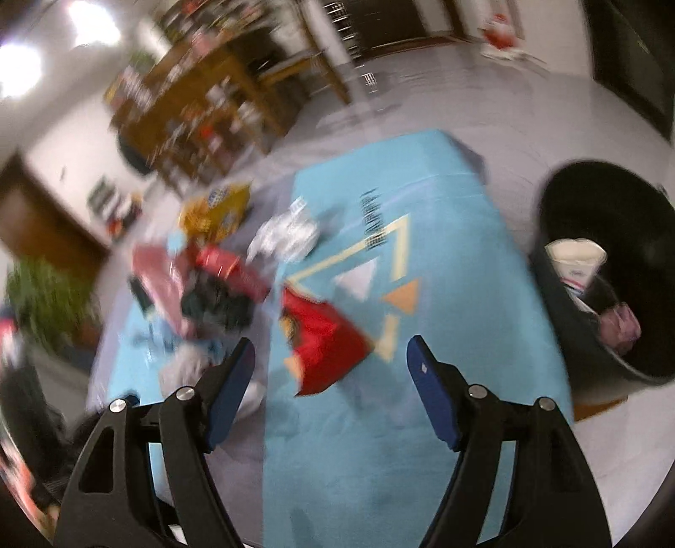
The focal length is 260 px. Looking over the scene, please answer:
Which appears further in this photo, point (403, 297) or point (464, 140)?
point (464, 140)

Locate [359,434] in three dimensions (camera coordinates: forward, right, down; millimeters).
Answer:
(148, 15, 106)

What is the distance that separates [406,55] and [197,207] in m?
2.850

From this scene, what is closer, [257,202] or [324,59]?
[257,202]

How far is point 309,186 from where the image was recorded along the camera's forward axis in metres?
0.347

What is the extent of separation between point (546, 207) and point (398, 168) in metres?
0.179

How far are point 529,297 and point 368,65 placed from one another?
9.600 feet

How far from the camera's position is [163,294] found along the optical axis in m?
0.256

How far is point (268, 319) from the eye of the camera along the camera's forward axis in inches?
9.46

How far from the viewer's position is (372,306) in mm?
201

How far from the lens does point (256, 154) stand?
4.951ft

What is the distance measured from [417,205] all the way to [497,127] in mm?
897

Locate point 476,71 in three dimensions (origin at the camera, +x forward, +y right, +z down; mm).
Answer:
(1164, 941, -1375)

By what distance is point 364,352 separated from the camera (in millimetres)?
180

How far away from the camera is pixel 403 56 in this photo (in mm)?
1926

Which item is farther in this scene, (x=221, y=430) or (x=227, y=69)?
(x=227, y=69)

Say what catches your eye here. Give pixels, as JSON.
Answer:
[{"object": "paper cup", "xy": [576, 261]}]

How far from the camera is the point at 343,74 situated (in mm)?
2121
